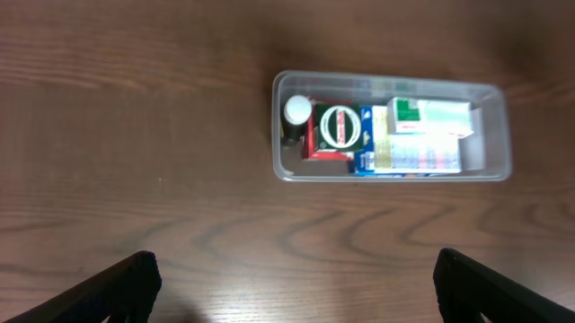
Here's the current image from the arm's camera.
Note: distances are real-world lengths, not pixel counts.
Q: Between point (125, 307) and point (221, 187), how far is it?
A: 34.0 cm.
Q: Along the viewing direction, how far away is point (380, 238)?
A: 44.8 cm.
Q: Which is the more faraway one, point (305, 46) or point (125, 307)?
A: Point (305, 46).
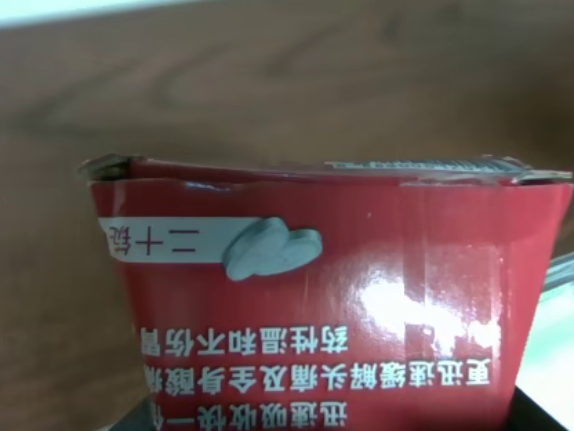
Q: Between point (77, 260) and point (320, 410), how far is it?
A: 27.3 cm.
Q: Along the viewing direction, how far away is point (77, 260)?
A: 29.8 cm.
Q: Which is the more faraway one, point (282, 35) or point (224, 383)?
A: Point (282, 35).
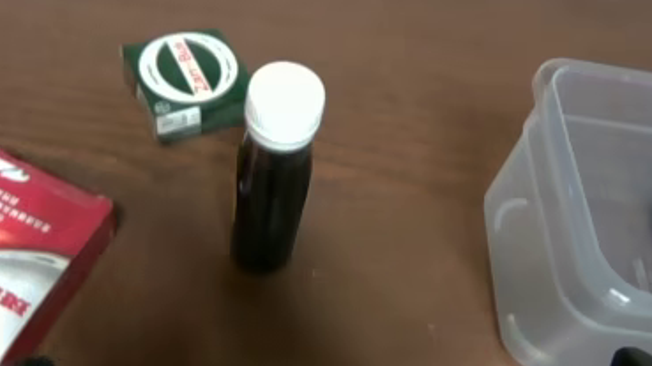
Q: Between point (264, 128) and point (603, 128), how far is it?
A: 19.8 cm.
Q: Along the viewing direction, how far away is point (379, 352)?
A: 28.2 cm.
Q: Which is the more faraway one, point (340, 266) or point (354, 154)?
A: Point (354, 154).
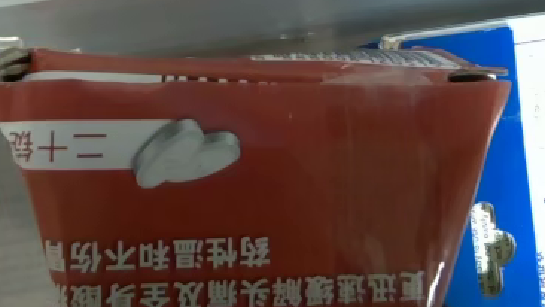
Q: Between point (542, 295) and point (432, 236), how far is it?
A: 7.2 cm.
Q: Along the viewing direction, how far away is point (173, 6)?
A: 12.7 cm.
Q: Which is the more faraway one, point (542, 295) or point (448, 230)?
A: Point (542, 295).
